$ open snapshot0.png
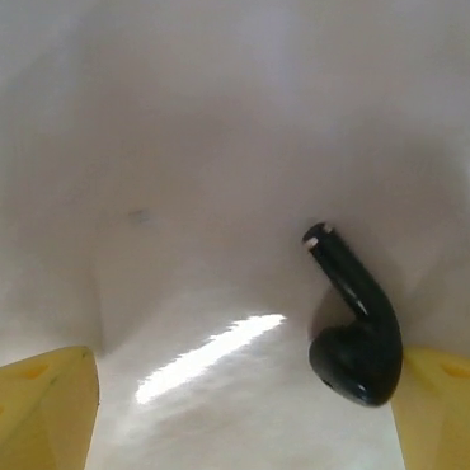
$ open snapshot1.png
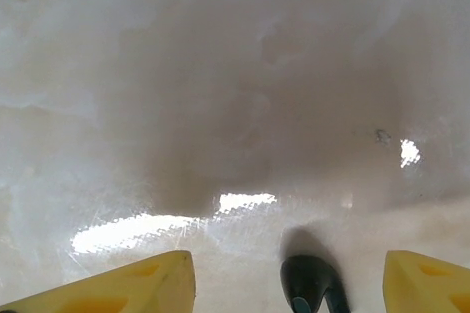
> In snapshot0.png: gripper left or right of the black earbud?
Left
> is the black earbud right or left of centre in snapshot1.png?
Right
